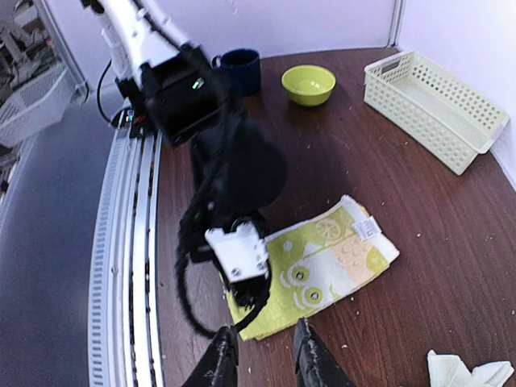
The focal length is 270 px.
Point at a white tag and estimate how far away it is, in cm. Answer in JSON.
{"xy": [364, 228], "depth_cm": 37.9}
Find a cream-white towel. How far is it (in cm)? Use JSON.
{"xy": [461, 372], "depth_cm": 23.9}
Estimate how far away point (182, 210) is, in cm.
44.7
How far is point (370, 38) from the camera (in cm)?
75.9
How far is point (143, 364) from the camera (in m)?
0.307
